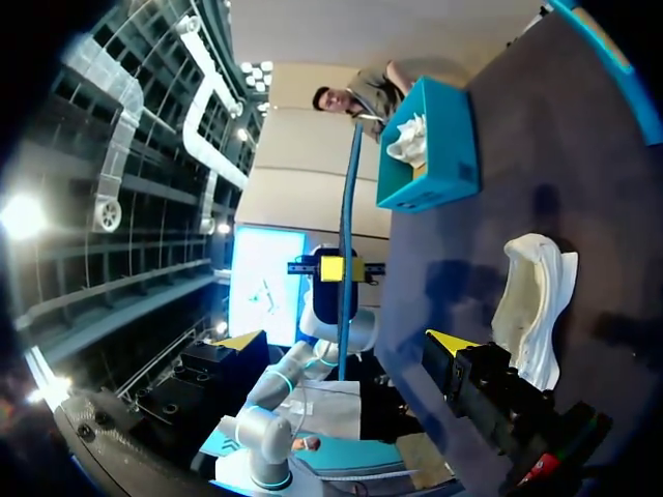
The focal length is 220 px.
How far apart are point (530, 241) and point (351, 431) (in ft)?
3.965

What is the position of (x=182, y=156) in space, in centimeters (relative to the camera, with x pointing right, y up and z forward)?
(-379.0, 227.1, 362.7)

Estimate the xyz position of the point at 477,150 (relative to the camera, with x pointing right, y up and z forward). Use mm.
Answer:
(308, 245, 404)

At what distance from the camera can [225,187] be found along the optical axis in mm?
5606

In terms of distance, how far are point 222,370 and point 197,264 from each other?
6748mm

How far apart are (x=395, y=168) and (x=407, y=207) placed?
18.3 centimetres

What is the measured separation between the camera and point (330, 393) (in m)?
1.037

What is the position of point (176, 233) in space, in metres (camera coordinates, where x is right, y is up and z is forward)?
(-4.225, 0.528, 4.219)

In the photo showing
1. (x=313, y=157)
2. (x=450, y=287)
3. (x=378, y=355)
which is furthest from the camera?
(x=313, y=157)

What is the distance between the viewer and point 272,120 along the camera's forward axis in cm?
202.6

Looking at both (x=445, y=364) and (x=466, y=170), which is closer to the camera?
(x=445, y=364)

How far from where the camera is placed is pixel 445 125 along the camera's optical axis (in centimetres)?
39.0

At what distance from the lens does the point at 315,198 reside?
6.781 feet

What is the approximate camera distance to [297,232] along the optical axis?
1.873m

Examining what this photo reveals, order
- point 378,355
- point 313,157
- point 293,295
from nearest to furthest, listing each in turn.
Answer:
point 378,355, point 293,295, point 313,157

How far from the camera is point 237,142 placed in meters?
4.921

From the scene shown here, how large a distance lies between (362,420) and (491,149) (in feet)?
4.299

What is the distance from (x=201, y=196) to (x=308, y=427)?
5.711 metres

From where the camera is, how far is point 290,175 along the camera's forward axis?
208.4 centimetres

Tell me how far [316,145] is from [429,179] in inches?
81.17

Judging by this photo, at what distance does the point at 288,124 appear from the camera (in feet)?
6.749

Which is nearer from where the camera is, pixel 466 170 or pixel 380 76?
pixel 466 170

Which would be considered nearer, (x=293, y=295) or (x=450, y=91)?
(x=450, y=91)
